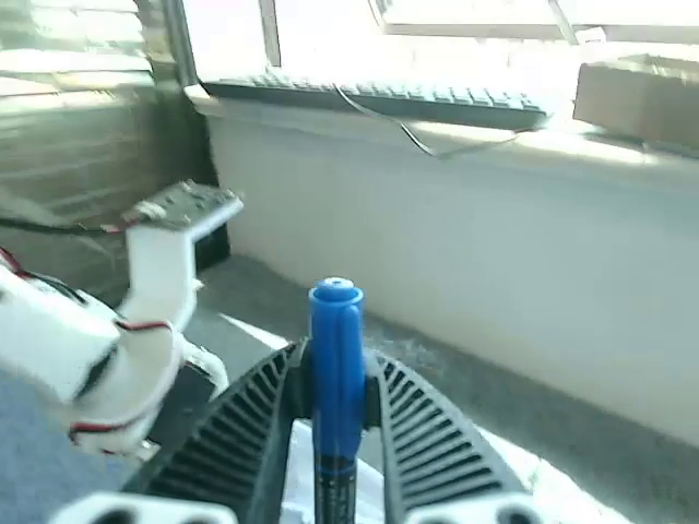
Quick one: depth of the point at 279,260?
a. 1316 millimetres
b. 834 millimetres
b
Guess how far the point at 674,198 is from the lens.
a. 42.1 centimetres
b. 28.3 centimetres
a
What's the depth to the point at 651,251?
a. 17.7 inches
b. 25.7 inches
a
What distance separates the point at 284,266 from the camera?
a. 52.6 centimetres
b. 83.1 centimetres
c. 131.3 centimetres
b
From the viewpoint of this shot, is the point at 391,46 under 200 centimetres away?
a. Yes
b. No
a
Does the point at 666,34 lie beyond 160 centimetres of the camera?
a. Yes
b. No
b
